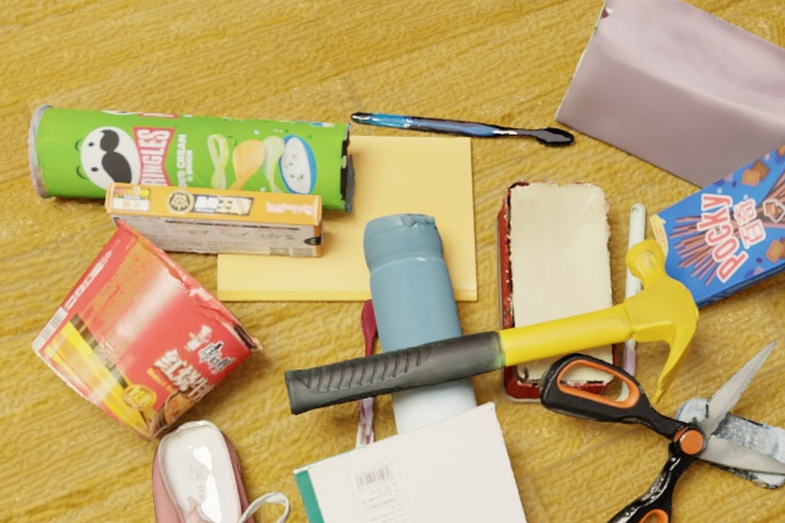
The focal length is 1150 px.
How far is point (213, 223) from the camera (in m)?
0.858
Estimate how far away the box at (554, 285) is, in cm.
90.6
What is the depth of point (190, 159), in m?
0.850
